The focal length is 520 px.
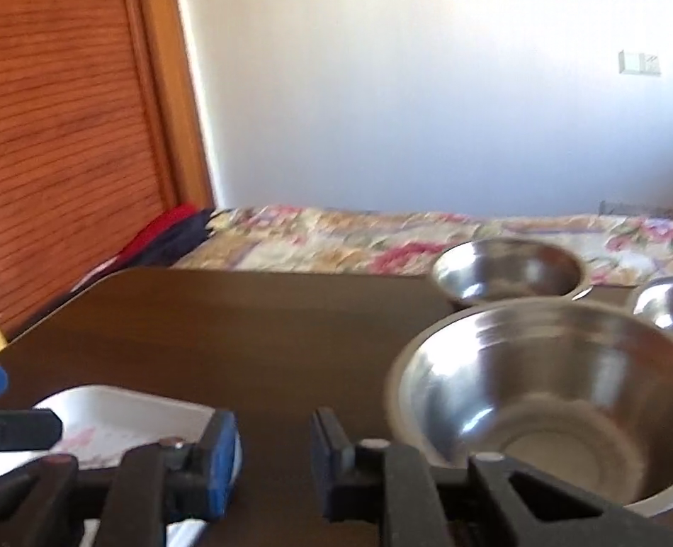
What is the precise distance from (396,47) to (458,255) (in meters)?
1.734

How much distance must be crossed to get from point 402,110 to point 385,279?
1.671 meters

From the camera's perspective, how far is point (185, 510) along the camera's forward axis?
87mm

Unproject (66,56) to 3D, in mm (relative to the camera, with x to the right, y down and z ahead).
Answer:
(-585, -495, 989)

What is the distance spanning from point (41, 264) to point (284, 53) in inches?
58.38

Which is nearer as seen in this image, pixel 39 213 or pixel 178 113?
pixel 39 213

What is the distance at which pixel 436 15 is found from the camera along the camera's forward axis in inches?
71.29

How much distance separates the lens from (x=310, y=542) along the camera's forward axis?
22.3 centimetres

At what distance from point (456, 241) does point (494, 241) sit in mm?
842

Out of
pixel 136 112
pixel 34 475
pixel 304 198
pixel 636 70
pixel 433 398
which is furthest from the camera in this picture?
pixel 304 198

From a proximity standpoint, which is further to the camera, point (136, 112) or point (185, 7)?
point (185, 7)

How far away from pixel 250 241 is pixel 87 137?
0.476 metres

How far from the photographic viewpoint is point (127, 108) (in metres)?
1.199

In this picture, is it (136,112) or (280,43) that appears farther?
(280,43)

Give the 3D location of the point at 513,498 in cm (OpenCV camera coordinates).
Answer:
(2.9, 3.5, 7.4)

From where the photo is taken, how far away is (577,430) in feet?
0.879

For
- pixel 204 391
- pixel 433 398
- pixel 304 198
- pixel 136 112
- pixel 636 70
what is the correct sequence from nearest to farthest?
pixel 433 398
pixel 204 391
pixel 136 112
pixel 636 70
pixel 304 198

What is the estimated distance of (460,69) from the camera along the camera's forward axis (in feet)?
6.120

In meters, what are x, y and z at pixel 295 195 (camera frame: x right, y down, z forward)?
(-0.181, -0.346, 2.327)

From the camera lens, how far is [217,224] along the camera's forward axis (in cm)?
142.9

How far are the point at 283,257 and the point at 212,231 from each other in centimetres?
26.2

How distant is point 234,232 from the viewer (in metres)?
1.369

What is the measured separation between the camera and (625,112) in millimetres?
1689
